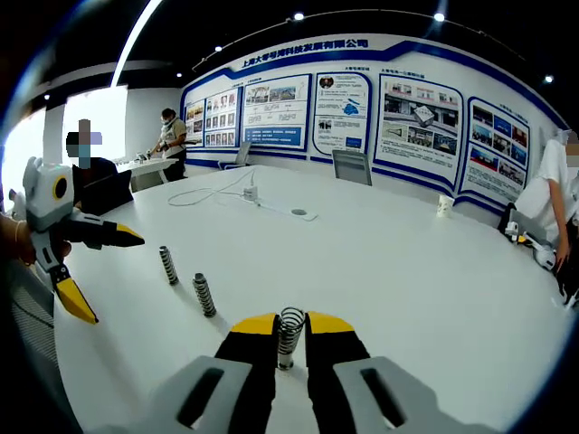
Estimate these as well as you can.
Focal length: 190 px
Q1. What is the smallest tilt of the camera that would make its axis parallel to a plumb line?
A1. Approx. 67°

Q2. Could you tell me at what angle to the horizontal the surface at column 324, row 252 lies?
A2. Approx. 0°

